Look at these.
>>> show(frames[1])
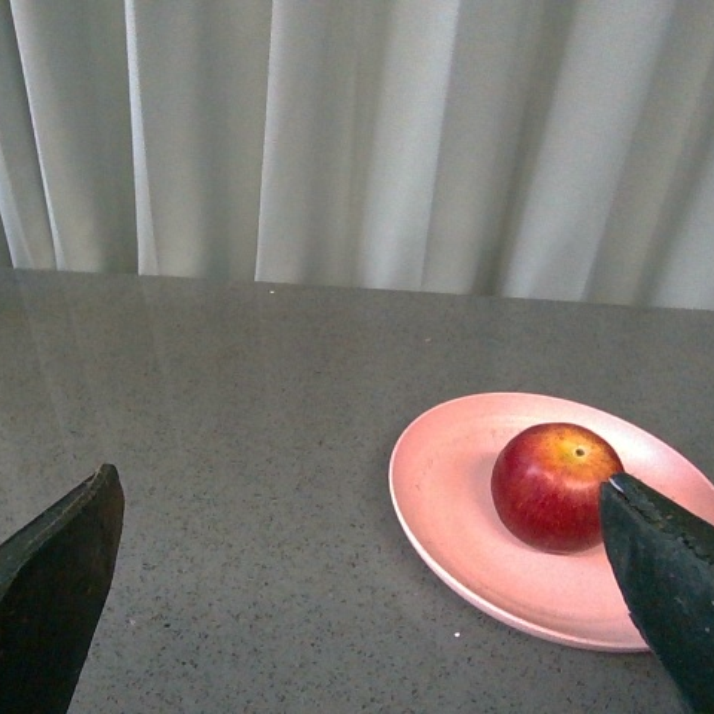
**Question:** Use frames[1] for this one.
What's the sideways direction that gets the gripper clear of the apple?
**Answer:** Left.

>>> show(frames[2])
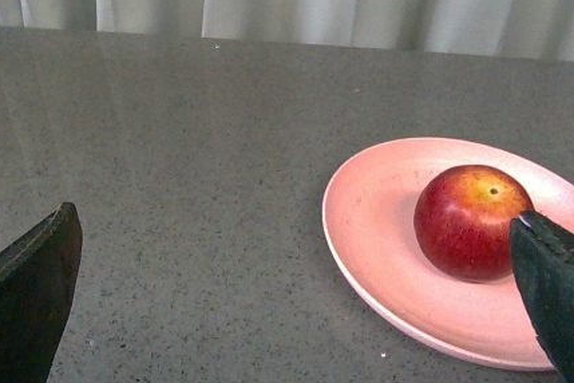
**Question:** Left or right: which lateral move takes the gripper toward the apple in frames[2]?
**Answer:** Right.

